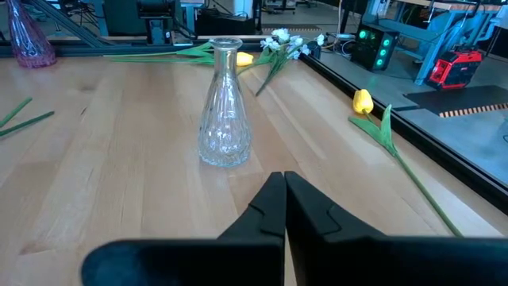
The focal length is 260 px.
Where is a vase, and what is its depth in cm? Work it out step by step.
Pixel: (224, 103)
Edge pixels: (224, 38), (224, 166)
Size in the image = 166 - 38 = 128 px
Real size ~ 15.0 cm
Distance from the camera = focal length * real size / size in the image = 260 * 15.0 / 128 = 30.5 cm
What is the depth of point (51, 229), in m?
0.237
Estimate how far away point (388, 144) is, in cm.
37.4
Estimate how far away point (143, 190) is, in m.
0.283
